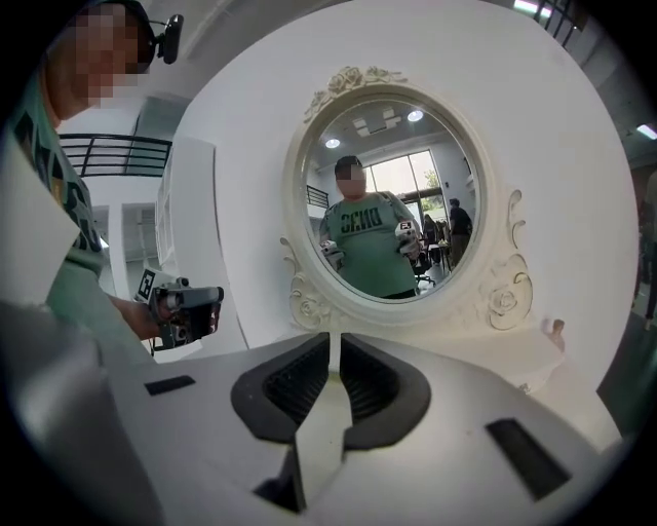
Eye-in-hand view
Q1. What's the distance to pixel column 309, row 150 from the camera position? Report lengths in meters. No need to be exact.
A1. About 0.41m.

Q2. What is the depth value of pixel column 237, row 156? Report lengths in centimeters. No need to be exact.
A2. 60cm or so.

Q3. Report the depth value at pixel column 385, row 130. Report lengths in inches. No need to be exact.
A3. 13in or so.

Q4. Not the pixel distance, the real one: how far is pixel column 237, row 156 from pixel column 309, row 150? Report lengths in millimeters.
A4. It comes to 463mm.

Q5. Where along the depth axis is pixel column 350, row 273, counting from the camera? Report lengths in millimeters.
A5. 431mm or so.

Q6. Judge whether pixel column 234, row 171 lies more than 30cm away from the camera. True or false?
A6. True.

